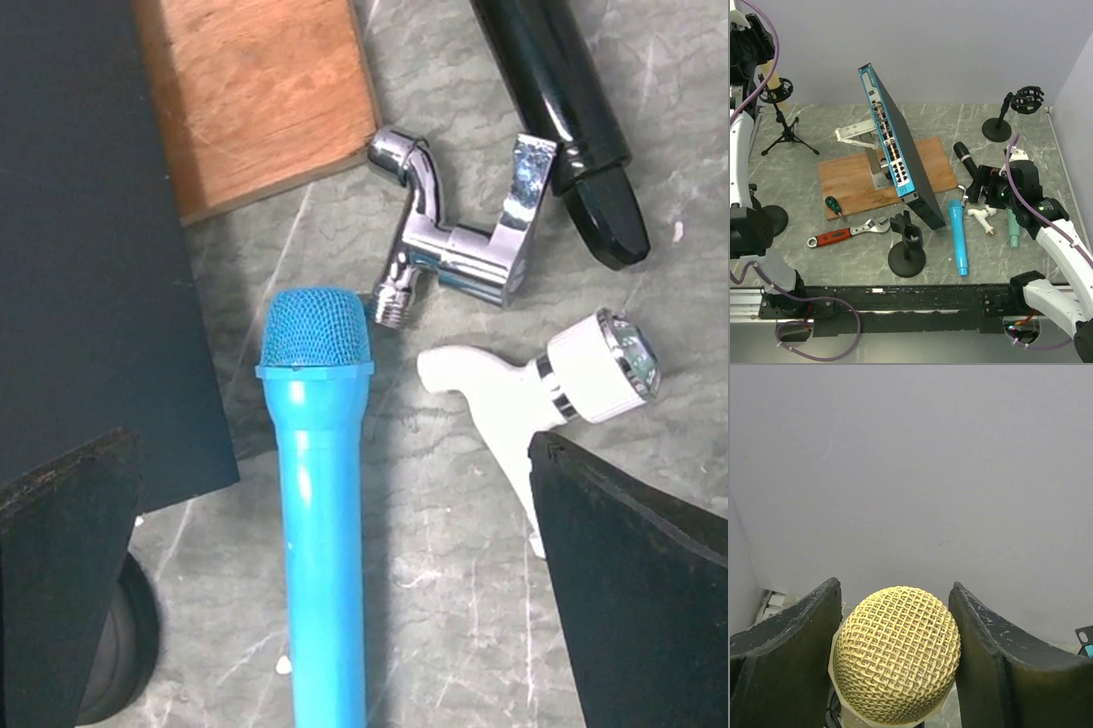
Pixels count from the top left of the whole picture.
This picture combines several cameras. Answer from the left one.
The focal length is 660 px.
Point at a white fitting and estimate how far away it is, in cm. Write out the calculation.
Position in the image: (528, 396)
Endpoints: (490, 450), (647, 346)
Apparent span = √((647 − 490)² + (450 − 346)²) = 188 px
Physical span ≈ 7.2 cm
Distance from the camera = focal length × physical span ÷ apparent span = 660 × 7.2 ÷ 188 = 25.3 cm
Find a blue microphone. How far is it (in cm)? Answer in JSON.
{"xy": [317, 454], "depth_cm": 27.0}
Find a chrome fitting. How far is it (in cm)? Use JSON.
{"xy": [455, 229], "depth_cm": 26.1}
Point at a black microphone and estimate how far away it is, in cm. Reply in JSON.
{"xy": [560, 91], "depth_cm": 24.1}
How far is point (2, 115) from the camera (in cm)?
24.6
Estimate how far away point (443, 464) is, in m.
0.290
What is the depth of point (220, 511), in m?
0.330
